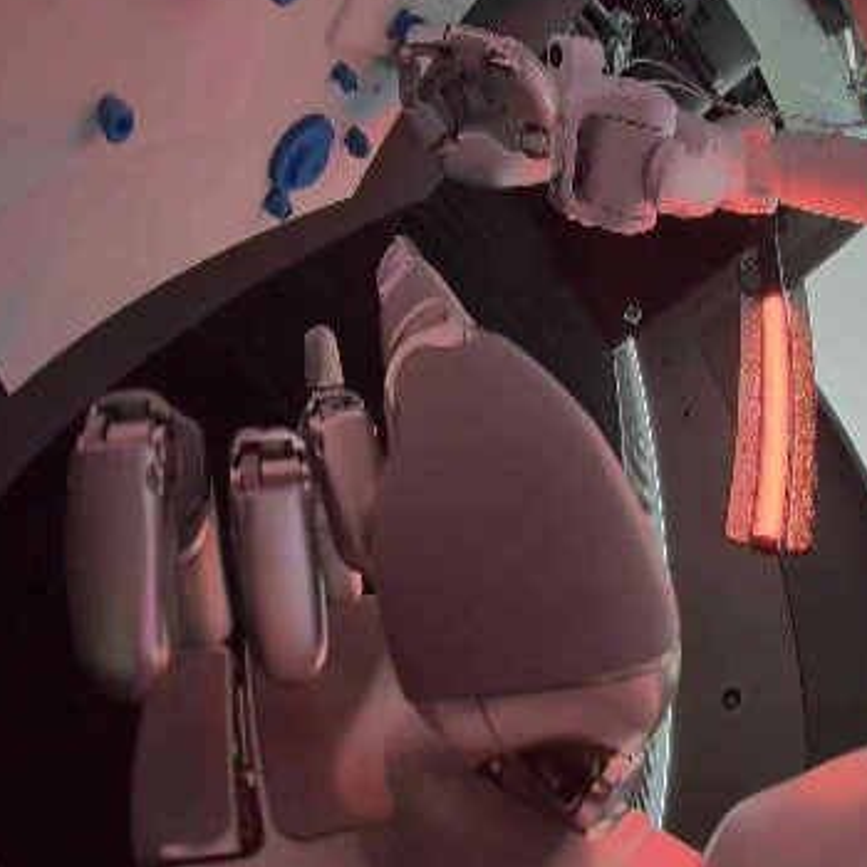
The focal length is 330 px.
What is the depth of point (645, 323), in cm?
224.3
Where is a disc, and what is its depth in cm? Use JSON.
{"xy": [303, 149], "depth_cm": 22.6}
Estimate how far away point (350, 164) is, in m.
0.339
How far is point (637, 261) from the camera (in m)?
2.140
